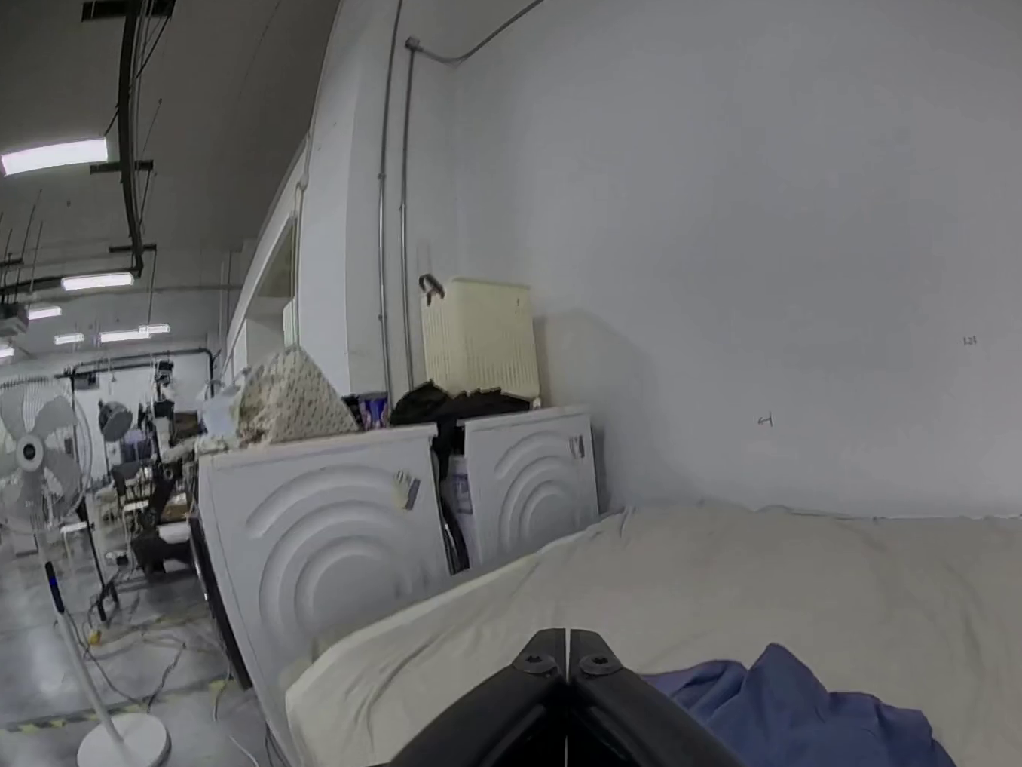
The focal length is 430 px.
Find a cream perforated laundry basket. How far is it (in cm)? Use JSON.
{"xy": [478, 326], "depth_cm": 144.8}
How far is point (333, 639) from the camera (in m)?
0.62
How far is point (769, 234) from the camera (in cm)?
113.0
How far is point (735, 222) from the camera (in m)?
1.19
